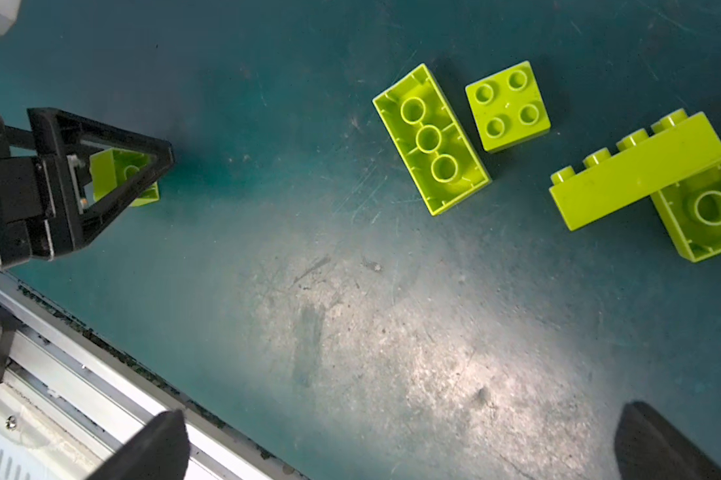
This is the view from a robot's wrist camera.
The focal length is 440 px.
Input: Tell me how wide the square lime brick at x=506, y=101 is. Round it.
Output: 3 cm
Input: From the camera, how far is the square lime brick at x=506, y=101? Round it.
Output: 21 cm
